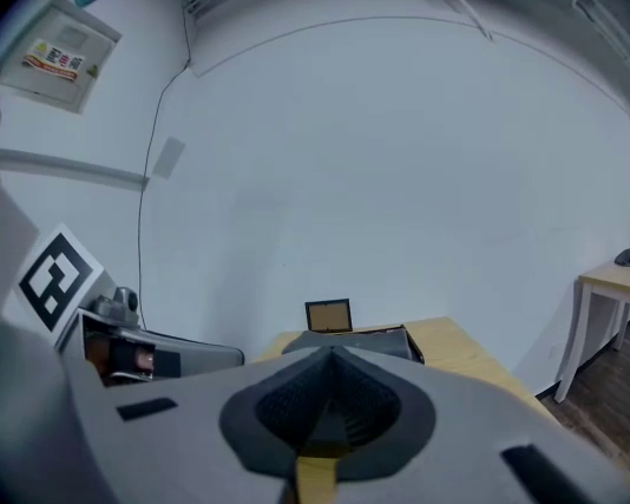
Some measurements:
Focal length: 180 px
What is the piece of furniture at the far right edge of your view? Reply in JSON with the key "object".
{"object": "table"}

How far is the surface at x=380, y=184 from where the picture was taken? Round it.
~21 inches

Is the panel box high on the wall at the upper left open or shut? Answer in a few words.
It's shut.

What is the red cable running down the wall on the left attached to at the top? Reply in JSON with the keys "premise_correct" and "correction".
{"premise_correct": false, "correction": "The cable running down the wall on the left is dark, not red."}

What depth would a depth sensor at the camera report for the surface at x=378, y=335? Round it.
~14 inches

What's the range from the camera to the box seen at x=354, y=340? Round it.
~14 inches

